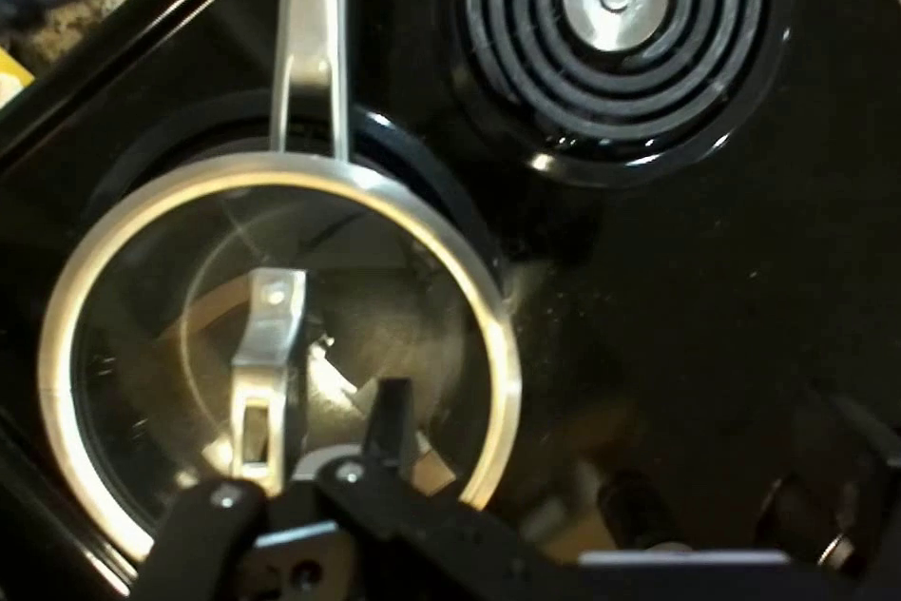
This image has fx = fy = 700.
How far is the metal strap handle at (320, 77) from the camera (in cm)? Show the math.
Physical span ≈ 2.7 cm
Endpoints: (274, 77), (347, 77)
Span in the image = 347 - 274 = 73 px
Depth = focal length · physical span / span in the image = 700 · 2.7 / 73 = 25.9 cm
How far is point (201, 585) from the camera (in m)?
0.089
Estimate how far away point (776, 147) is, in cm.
37.9
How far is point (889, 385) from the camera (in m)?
0.414
